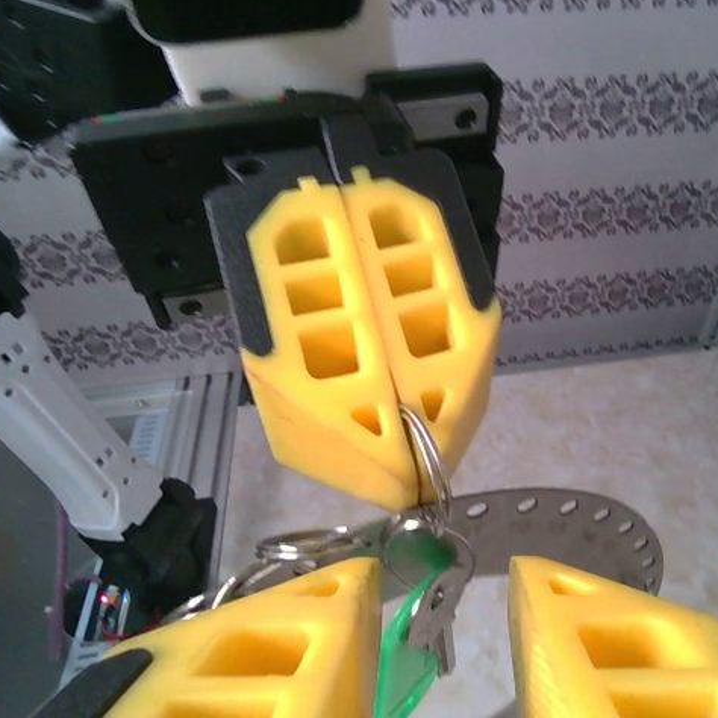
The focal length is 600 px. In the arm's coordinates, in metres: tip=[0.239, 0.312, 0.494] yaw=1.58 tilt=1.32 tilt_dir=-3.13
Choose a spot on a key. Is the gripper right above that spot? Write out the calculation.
Key: pixel (429, 615)
Where the gripper would land: (445, 655)
Gap right in the picture ≈ -0.003 m
Gap up in the picture ≈ 0.005 m
Picture right, in the arm's axes = (cos(yaw), sin(yaw)) = (cos(1.58), sin(1.58)) = (-0.009, 1.000)
Picture up, in the arm's axes = (-sin(yaw), cos(yaw)) = (-1.000, -0.009)
Move = gap right * picture right + gap up * picture up = -0.003 * (-0.009, 1.000) + 0.005 * (-1.000, -0.009) = (-0.005, -0.003) m
Target = tip + move = (0.239, 0.312) + (-0.005, -0.003) = (0.234, 0.309) m
Distance to move = sqrt((-0.005)^2 + (-0.003)^2) = 0.006 m
Lined up (within 0.02 m)? 0.006 < 0.02, so yes
